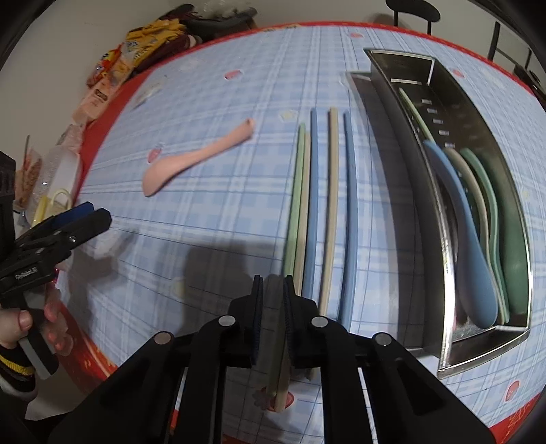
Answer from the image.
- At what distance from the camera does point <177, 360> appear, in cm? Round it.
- Maybe 6 cm.
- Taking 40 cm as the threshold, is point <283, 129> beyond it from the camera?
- No.
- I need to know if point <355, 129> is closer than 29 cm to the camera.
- Yes.
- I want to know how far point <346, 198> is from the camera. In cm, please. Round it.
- It's 15 cm away.
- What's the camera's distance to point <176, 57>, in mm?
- It's 365 mm away.
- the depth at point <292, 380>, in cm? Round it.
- It's 12 cm away.
